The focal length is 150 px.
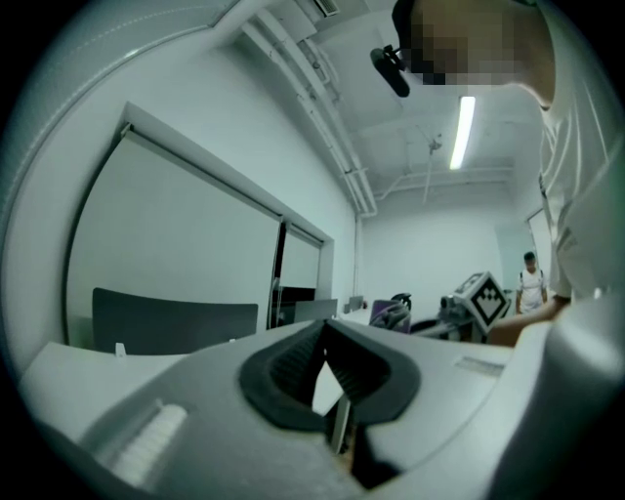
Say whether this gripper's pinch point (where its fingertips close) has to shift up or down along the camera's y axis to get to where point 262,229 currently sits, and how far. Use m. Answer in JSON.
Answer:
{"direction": "up", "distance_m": 0.213}

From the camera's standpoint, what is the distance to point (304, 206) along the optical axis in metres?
1.459

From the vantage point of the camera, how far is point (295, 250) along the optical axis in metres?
1.617

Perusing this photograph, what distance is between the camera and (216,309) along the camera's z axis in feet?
2.022

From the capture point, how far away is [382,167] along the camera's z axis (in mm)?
2774

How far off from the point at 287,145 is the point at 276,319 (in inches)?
66.88

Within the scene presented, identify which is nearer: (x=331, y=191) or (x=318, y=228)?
(x=318, y=228)

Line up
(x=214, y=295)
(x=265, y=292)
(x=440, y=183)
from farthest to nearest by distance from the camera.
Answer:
1. (x=440, y=183)
2. (x=265, y=292)
3. (x=214, y=295)

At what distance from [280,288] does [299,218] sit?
71.6 cm

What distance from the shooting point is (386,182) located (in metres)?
3.094

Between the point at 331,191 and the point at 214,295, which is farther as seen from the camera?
the point at 331,191

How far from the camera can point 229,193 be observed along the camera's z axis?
2.983 ft

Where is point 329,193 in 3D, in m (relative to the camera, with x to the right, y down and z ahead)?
(0.163, -0.793, 2.062)

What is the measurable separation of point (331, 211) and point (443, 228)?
7.825 ft

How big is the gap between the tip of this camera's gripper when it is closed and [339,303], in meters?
2.075

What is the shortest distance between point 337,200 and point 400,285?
6.583 feet

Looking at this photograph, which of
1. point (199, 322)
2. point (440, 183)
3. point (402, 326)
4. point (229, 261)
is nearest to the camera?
point (402, 326)

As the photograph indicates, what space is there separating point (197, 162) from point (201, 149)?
12.0 centimetres

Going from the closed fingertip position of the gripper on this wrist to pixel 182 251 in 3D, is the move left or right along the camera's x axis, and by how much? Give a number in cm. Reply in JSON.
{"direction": "left", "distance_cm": 75.6}

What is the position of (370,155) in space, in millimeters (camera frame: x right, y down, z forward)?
(1024, -1821, 2529)

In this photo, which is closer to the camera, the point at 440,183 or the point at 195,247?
the point at 195,247

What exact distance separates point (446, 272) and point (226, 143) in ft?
11.642

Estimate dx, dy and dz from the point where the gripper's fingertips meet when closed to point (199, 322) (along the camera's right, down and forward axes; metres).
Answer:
(-0.561, 0.295, 0.425)

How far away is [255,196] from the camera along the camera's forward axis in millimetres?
1083

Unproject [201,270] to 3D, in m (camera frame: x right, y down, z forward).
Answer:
(-0.687, 0.134, 0.731)

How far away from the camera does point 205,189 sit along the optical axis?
30.00 inches

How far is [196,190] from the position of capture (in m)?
0.713
